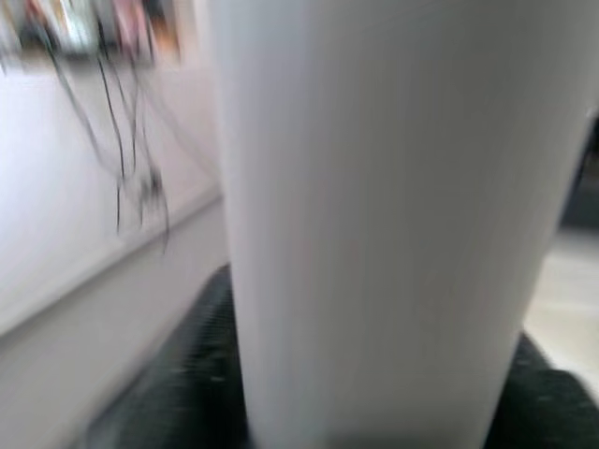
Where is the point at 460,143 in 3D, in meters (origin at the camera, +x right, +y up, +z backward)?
(0.018, 0.009, -0.044)

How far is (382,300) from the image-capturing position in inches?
2.09

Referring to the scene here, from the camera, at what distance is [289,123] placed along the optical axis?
0.045 metres

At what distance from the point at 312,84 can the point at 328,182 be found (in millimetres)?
11

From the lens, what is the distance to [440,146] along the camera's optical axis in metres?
0.044

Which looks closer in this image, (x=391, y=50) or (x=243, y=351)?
(x=391, y=50)

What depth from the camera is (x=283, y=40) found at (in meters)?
0.041

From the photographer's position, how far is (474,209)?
4.8 centimetres

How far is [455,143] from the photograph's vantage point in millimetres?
44

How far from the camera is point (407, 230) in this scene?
48 millimetres

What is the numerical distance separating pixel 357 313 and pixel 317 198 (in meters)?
0.018

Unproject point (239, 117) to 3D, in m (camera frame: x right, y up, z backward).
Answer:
(-0.008, 0.014, -0.049)

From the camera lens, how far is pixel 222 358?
2.45 inches

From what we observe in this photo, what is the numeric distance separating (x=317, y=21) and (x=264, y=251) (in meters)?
0.030

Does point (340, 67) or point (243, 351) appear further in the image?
point (243, 351)

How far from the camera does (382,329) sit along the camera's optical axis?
5.5 centimetres

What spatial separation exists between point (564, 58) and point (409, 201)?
0.022 metres

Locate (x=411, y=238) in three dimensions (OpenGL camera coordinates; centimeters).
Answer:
(1.4, -0.2, -4.9)

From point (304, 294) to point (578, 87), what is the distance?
4.2cm
